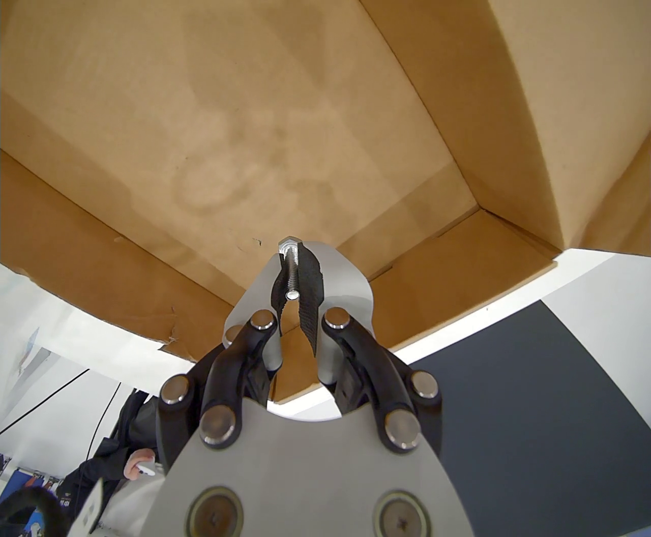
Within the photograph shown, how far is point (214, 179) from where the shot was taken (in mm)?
154

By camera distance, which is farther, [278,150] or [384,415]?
[278,150]

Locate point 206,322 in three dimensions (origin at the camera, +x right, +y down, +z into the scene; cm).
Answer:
(-8.4, 4.9, 18.7)

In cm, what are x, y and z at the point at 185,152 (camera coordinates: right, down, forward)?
(-7.8, -6.4, 14.4)

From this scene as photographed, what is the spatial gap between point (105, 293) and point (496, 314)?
0.322m

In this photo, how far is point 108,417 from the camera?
176.5cm

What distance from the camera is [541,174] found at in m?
0.091

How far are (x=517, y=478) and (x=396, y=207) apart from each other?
2.599ft

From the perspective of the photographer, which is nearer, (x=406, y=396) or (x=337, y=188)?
(x=406, y=396)

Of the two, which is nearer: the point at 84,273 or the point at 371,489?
the point at 371,489

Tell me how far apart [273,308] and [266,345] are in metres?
0.015

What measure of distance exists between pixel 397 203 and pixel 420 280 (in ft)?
0.180

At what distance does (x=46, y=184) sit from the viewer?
151mm

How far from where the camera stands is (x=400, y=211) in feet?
0.546

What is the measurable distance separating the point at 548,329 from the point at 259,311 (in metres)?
0.926

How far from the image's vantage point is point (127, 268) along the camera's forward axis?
164 mm

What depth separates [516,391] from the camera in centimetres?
62.7

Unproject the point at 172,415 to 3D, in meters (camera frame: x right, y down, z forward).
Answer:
(-0.038, 0.042, 0.063)

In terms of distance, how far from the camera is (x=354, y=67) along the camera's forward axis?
121 millimetres

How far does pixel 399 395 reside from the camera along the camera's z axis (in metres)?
0.064

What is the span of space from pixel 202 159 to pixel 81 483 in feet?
4.048

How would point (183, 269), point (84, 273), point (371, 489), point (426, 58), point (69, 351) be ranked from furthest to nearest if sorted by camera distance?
point (69, 351) → point (183, 269) → point (84, 273) → point (426, 58) → point (371, 489)

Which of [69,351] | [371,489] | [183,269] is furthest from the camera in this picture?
[69,351]
